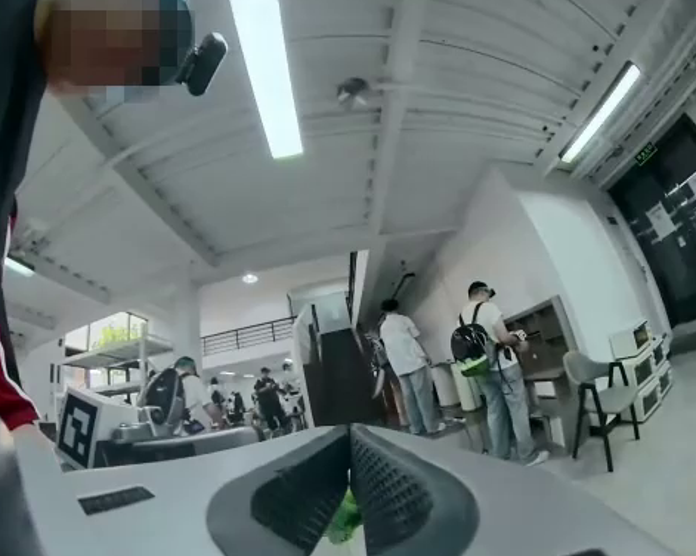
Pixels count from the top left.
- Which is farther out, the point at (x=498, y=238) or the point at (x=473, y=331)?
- the point at (x=498, y=238)
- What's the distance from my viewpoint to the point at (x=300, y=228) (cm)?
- 286 centimeters
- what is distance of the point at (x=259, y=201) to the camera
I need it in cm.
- 232 centimeters
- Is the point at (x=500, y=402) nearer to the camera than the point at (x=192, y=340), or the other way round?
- the point at (x=500, y=402)
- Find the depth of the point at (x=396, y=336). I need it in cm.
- 271 centimeters
